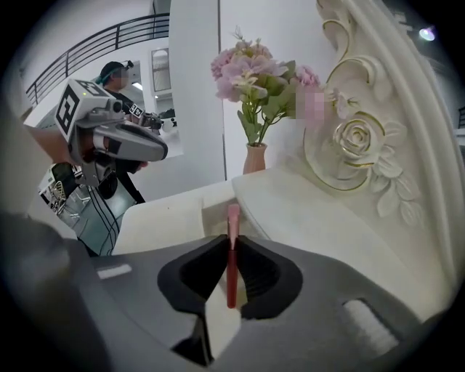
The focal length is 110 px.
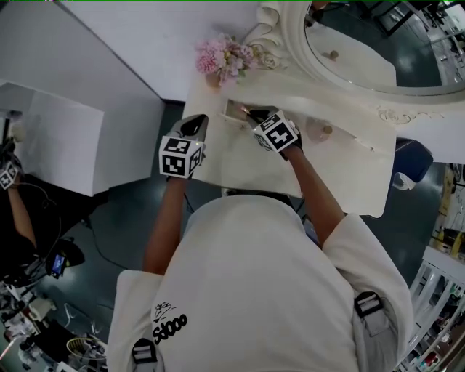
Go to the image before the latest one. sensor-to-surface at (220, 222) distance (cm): 19.1
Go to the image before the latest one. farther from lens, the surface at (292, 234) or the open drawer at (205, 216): open drawer at (205, 216)
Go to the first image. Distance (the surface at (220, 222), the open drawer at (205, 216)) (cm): 4.0
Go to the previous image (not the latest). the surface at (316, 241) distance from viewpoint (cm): 9.4
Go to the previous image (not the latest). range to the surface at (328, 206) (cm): 13.1
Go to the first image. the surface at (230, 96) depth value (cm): 10.7
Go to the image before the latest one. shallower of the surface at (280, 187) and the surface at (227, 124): surface at (280, 187)
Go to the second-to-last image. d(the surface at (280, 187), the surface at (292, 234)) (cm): 8.2
